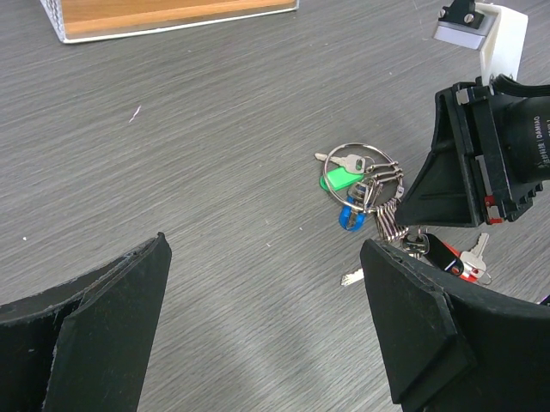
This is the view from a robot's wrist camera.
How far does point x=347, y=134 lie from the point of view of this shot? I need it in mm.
It's 369 millimeters away.
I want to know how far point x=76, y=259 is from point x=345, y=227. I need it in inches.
approx 9.3 inches
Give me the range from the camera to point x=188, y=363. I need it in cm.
Somewhere near 25.3 centimeters.
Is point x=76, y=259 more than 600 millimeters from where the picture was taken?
No
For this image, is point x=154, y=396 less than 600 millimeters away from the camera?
Yes
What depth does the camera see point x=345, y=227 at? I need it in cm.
Roughly 31.6 centimeters.
